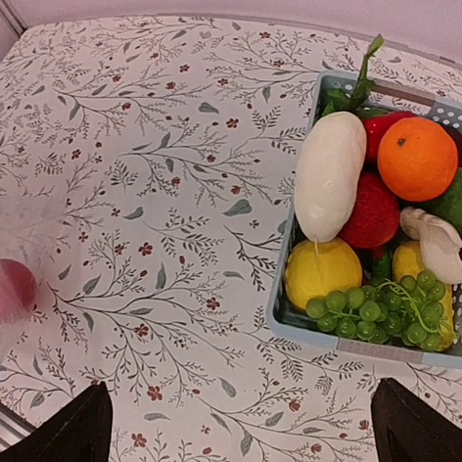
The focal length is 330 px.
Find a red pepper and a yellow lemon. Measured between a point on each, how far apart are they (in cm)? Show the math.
Red pepper: at (376, 126), depth ≈ 29.7 cm
Yellow lemon: at (312, 274), depth ≈ 28.4 cm
Offset in the image plane ≈ 15.7 cm
Depth offset = 29.7 - 28.4 = 1.3 cm
Total distance = √(offset in the image plane² + depth offset²) = √(15.7² + 1.3²) = 15.8 cm
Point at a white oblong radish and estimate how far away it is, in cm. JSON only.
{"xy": [330, 163], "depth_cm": 26.1}
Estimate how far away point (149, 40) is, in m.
0.513
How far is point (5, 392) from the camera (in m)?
0.347
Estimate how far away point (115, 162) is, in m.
0.434
